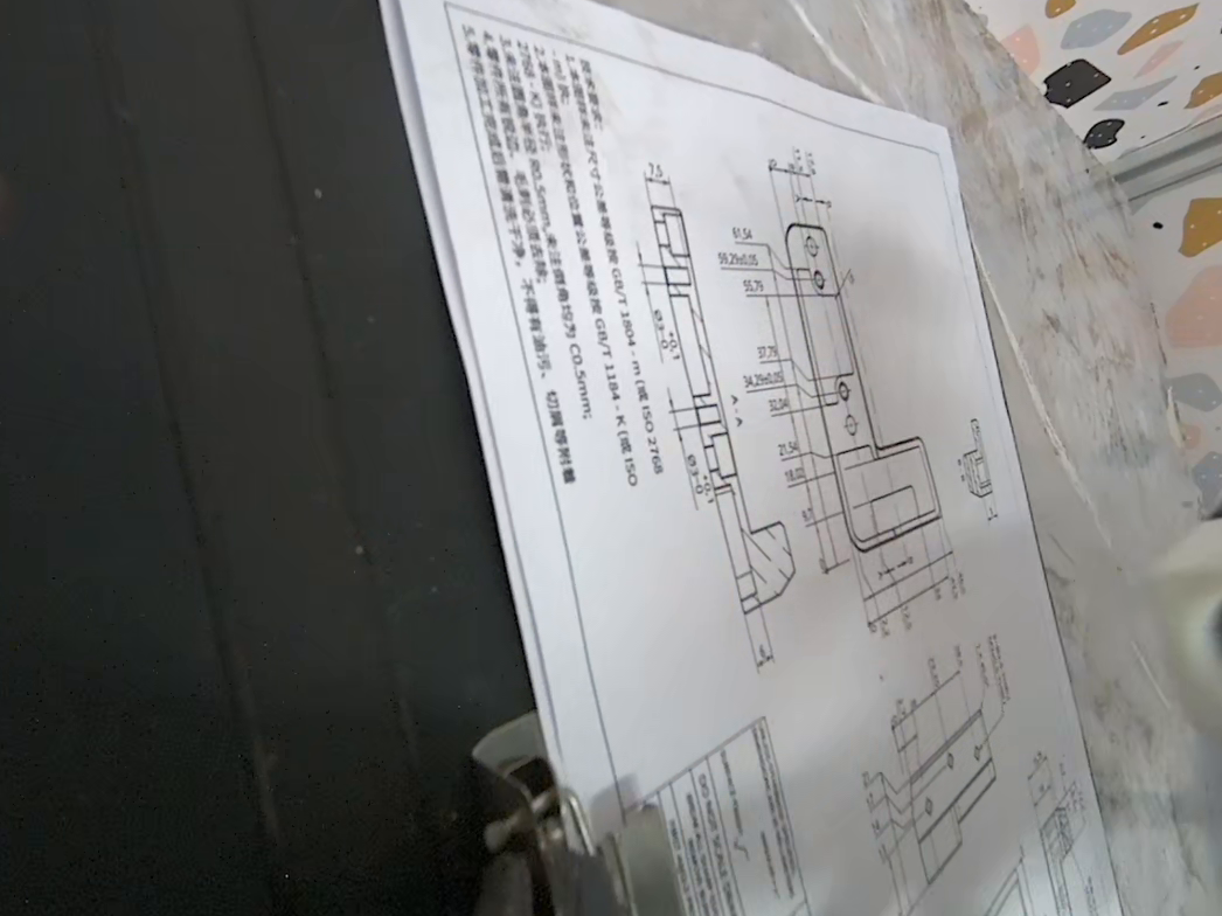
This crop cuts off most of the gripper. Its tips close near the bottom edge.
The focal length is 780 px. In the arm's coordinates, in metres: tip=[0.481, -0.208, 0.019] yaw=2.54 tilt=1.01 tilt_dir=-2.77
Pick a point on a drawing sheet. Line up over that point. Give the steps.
Drawing sheet: at (706, 263)
Where the gripper would land: (519, 909)
Error right in the image ≈ 0.046 m
Error up in the image ≈ 0.102 m
Image right, in the arm's axes = (cos(yaw), sin(yaw)) = (cos(2.54), sin(2.54)) = (-0.824, 0.566)
Image up, in the arm's axes = (-sin(yaw), cos(yaw)) = (-0.566, -0.824)
Move = error right × image right + error up × image up = 0.046 × (-0.824, 0.566) + 0.102 × (-0.566, -0.824) = (-0.096, -0.058) m
Goal = tip + move = (0.481, -0.208) + (-0.096, -0.058) = (0.385, -0.266) m
Distance to move = √((-0.096)² + (-0.058)²) = 0.112 m
Already lined up (within 0.02 m)? 0.112 ≥ 0.02, so no
